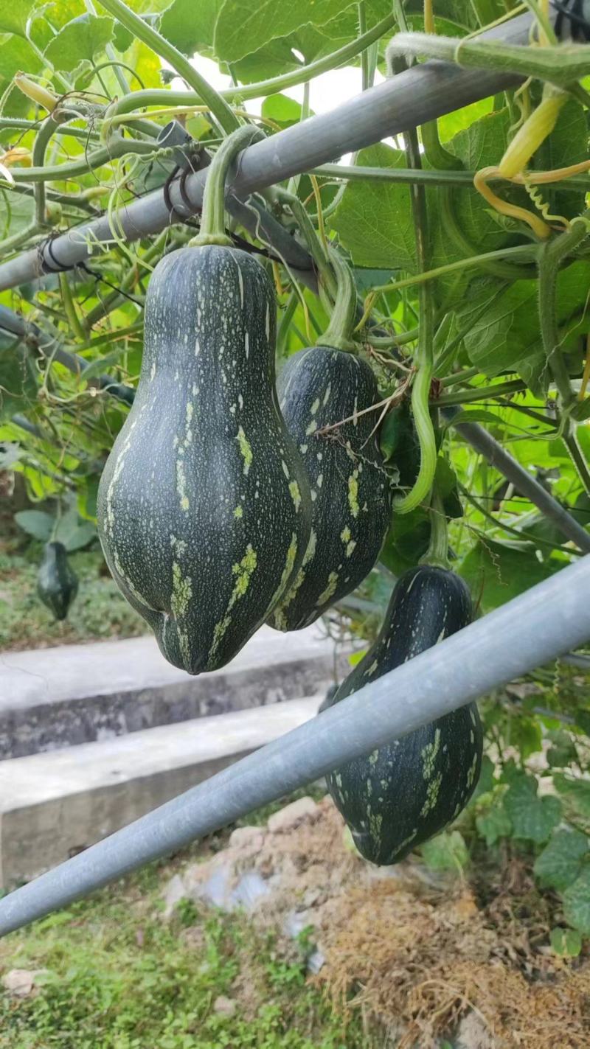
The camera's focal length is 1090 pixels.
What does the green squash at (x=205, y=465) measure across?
I'd put it at 11.8 cm.
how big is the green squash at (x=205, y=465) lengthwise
I'd guess 25.9 cm.
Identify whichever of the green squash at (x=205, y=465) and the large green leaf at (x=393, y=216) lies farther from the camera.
That would be the large green leaf.
